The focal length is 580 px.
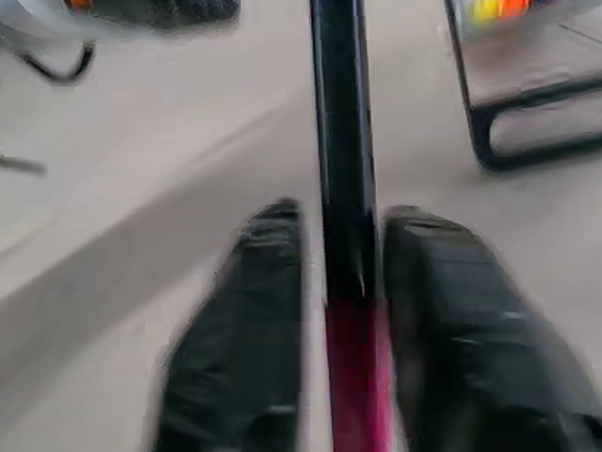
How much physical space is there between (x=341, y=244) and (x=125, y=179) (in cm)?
29.6

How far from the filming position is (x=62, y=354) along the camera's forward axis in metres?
0.287

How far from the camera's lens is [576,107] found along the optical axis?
0.295 meters

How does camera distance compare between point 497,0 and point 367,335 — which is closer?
point 367,335

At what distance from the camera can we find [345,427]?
0.326 feet

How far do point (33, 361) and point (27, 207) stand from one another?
12.4 centimetres

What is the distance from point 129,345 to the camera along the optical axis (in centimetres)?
27.9

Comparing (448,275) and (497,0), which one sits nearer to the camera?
(448,275)

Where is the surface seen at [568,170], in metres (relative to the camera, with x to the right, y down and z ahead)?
(0.125, -0.026, 0.272)

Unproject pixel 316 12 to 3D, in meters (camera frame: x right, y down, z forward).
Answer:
(0.003, -0.035, 0.093)

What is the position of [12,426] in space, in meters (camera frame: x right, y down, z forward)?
(-0.132, 0.092, 0.267)

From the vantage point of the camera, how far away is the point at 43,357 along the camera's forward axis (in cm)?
28.9

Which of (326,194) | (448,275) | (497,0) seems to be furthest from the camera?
(497,0)

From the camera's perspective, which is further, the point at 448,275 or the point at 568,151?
the point at 568,151

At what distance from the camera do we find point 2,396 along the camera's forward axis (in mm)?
280

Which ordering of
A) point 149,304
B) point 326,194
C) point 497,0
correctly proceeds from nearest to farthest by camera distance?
point 326,194 → point 497,0 → point 149,304

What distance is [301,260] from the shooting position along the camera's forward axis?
0.254 feet

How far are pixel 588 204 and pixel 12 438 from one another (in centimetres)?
27.7

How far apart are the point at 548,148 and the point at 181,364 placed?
0.258m

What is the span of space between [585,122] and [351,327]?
243 millimetres

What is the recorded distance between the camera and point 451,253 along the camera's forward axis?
0.247 feet

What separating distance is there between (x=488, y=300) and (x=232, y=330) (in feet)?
0.095

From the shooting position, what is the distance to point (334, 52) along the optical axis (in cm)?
9.3
